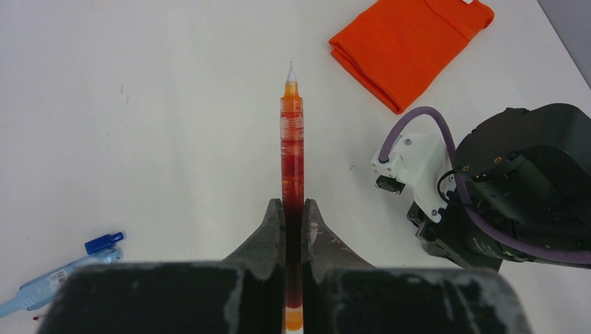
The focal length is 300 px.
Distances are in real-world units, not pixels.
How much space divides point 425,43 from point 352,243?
1.123 ft

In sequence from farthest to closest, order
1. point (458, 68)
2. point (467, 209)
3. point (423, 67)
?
point (458, 68) > point (423, 67) > point (467, 209)

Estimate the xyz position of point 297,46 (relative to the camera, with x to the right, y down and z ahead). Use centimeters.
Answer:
(-0.3, -18.2, 44.9)

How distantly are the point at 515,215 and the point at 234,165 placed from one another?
0.928 feet

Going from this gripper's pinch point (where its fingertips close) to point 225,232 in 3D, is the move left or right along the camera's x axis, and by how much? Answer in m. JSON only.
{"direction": "left", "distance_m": 0.083}

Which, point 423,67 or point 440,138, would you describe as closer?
point 440,138

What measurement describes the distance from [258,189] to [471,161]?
0.24 m

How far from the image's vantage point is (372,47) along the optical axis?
45.2cm

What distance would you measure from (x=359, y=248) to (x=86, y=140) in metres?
0.34

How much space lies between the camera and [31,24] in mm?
379

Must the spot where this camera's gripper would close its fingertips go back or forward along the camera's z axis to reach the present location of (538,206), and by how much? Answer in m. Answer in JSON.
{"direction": "forward", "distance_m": 0.032}

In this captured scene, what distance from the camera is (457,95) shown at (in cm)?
47.7

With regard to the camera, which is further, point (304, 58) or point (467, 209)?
point (304, 58)

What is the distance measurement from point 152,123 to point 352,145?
25.7 centimetres

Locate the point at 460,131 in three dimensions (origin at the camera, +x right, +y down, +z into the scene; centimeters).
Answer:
(24.3, -5.6, 45.5)

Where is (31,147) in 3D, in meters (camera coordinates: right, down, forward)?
(-0.298, -0.023, 0.331)

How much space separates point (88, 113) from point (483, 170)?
40.9 centimetres

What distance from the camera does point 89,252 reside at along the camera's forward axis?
298 millimetres

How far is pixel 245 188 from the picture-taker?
1.186 feet

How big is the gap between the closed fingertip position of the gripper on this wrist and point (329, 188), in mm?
236

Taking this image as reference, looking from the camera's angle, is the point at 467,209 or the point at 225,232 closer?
the point at 467,209

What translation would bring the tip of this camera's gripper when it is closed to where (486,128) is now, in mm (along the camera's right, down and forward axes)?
(125, -45, 48)

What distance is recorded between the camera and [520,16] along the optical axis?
22.77 inches

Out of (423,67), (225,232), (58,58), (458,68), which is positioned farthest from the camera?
(458,68)

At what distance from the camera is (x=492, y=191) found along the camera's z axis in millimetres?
187

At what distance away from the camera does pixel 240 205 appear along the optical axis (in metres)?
0.35

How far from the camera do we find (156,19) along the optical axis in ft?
1.37
